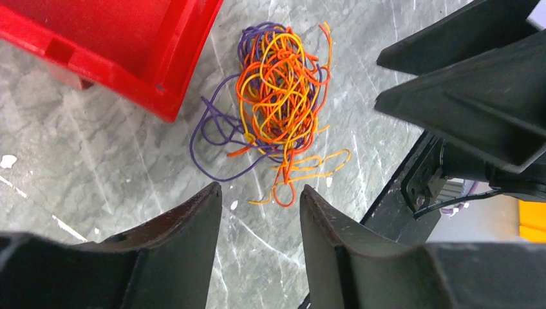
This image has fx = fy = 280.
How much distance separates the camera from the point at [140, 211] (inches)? 7.5 inches
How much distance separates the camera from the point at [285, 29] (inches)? 9.0 inches
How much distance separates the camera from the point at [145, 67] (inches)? 6.8 inches
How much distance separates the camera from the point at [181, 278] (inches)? 3.3 inches
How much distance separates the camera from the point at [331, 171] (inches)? 11.3 inches
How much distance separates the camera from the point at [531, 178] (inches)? 11.0 inches
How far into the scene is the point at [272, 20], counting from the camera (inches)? 9.2 inches
